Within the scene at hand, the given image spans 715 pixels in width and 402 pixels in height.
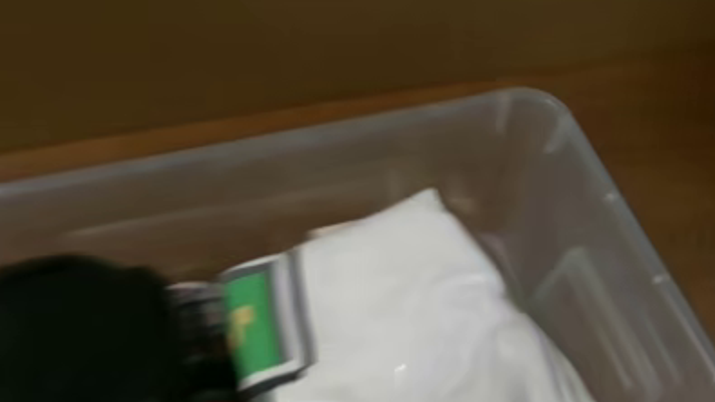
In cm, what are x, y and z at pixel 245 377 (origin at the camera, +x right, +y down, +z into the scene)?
(-5.7, 9.1, 30.0)

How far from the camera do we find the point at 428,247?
1.042ft

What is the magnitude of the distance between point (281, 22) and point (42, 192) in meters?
0.221

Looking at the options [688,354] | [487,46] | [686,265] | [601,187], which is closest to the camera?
[688,354]

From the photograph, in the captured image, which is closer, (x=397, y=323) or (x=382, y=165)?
(x=397, y=323)

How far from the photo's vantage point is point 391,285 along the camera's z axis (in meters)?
0.312

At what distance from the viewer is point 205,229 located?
362 millimetres

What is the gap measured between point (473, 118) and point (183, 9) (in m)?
0.227

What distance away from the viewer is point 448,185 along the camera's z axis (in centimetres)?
38.8

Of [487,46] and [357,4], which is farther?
[487,46]

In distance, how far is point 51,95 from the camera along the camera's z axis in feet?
1.518

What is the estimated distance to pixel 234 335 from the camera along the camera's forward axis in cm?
31.3

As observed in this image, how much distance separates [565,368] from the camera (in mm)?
295

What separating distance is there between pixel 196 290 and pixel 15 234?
0.336ft

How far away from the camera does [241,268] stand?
32.9cm

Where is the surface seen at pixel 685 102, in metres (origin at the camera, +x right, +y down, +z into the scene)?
(0.300, -0.090, 0.528)

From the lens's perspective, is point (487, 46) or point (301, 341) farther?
point (487, 46)

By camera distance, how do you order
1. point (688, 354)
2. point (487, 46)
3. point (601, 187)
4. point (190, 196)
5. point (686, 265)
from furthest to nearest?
point (487, 46)
point (686, 265)
point (190, 196)
point (601, 187)
point (688, 354)

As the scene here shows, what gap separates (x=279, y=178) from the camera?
346 millimetres

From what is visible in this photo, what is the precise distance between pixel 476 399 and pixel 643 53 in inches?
17.04

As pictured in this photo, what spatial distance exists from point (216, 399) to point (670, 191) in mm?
384

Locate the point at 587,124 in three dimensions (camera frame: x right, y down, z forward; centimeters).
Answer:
(20.3, -6.8, 51.4)

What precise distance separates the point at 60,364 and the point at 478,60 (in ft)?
1.345
